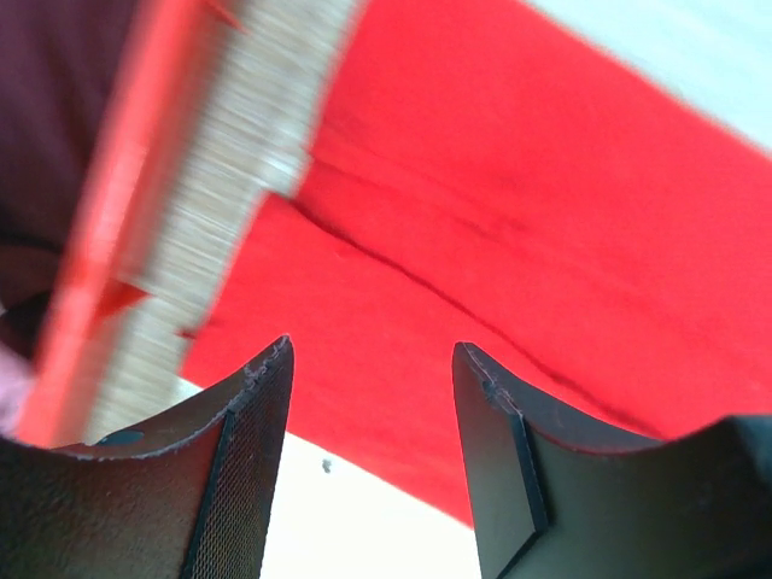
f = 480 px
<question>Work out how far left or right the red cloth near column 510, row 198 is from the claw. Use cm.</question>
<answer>right: 6.9</answer>
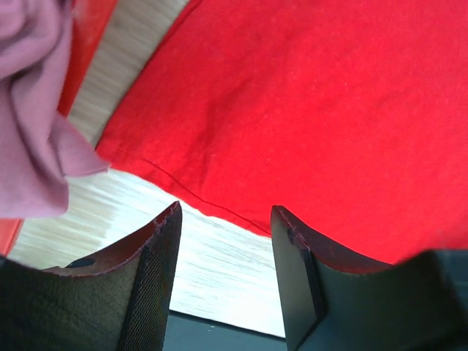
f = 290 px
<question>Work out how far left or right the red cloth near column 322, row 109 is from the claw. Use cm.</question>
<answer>right: 7.8</answer>
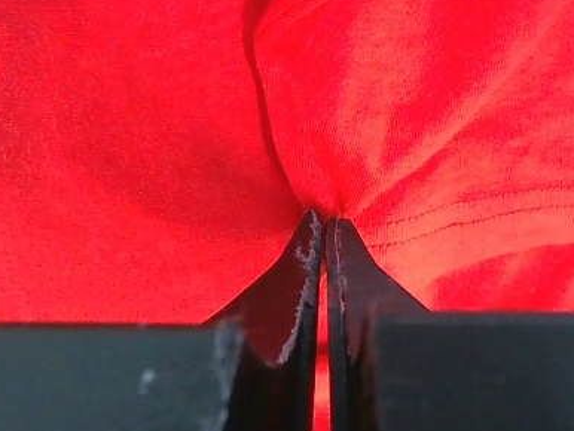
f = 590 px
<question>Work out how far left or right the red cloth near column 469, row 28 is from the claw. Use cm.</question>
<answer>right: 3.3</answer>
